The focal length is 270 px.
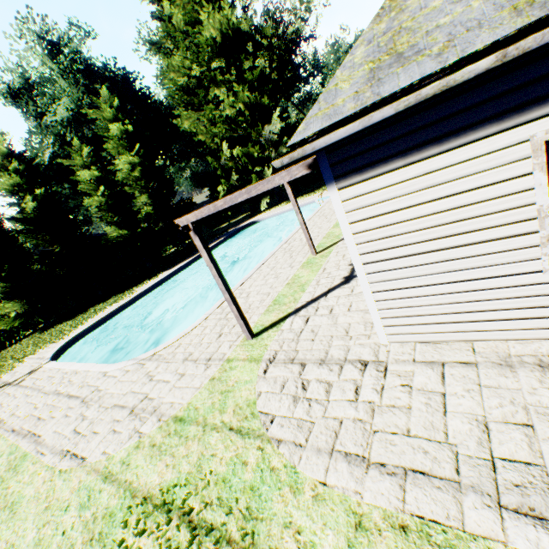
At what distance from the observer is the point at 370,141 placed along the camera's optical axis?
3.33 meters

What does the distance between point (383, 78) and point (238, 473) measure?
16.6 ft

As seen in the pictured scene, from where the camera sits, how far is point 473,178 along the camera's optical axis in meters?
3.07

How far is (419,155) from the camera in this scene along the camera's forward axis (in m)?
3.19

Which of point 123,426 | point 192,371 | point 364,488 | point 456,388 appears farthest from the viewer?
point 192,371

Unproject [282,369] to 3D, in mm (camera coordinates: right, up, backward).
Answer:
(153, -1776, -5145)

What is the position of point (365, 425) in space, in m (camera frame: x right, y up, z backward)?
(1.16, -1.92, -3.50)

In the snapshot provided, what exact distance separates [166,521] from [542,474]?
4014 mm

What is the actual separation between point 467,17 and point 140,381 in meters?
8.58

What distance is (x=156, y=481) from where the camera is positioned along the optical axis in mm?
4039

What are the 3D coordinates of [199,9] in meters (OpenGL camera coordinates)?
(-6.83, 24.16, -24.98)

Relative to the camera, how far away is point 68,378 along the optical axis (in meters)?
9.23

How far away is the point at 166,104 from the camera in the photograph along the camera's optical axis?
148 feet

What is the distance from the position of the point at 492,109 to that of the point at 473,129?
0.69 feet

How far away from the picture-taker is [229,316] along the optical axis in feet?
27.4

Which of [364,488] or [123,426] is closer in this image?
[364,488]

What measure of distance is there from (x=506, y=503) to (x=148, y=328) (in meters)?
18.5

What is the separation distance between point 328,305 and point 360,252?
8.82ft

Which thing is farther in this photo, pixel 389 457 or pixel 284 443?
pixel 284 443

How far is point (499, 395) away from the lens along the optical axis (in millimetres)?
3156

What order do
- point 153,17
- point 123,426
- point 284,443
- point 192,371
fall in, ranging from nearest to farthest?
1. point 284,443
2. point 123,426
3. point 192,371
4. point 153,17

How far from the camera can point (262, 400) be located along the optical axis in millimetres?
4633

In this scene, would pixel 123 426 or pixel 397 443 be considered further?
pixel 123 426
